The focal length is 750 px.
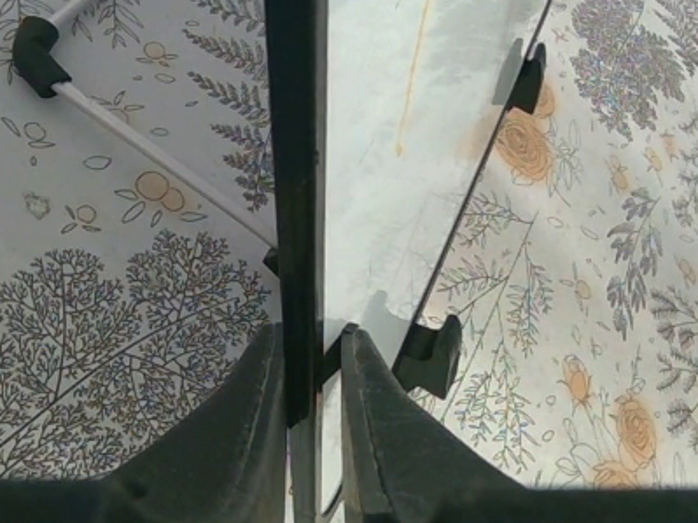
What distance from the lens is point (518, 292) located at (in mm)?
318

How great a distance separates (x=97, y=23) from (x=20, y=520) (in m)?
0.24

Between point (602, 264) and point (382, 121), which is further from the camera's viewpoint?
point (602, 264)

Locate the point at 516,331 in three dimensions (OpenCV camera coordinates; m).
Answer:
(0.068, 0.028, 0.308)

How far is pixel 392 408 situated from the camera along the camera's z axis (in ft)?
0.33

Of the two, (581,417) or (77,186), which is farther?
(581,417)

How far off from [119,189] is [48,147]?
2.4 centimetres

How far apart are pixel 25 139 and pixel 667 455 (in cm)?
29.1

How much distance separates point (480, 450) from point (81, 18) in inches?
7.92

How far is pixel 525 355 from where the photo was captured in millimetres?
306

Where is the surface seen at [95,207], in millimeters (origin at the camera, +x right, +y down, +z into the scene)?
(-74, -16, 218)

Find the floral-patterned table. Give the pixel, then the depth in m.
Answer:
(667,256), 0.403 m

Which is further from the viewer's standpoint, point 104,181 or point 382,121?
point 104,181

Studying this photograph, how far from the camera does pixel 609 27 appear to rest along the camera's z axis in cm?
47.0

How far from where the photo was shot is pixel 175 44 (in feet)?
0.85

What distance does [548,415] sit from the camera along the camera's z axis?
300 millimetres

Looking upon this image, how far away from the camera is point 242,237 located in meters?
0.24

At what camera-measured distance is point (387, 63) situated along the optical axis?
11.2 centimetres
